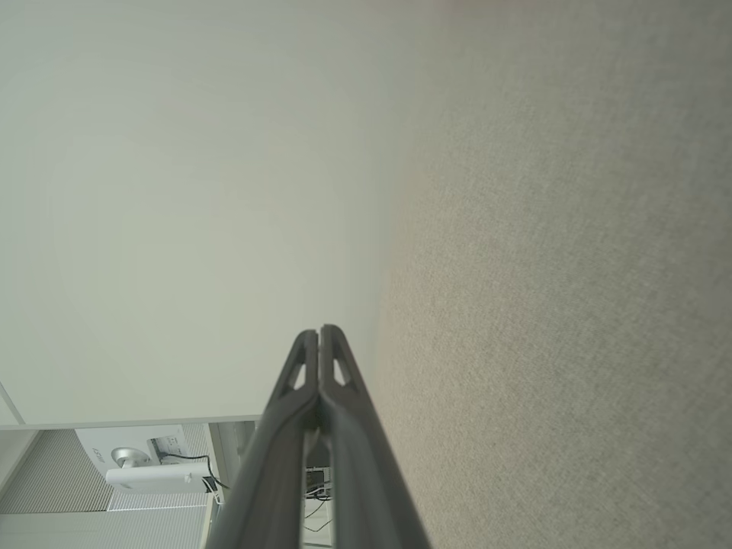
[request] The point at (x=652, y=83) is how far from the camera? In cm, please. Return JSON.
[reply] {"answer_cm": 13.9}
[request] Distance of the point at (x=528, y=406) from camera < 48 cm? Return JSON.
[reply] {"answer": true}
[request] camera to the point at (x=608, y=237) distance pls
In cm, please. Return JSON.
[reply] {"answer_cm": 15.6}
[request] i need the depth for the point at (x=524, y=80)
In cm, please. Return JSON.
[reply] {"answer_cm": 20.4}
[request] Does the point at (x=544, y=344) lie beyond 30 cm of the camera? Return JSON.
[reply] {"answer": false}
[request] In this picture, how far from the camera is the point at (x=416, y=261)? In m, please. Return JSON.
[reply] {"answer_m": 0.364}
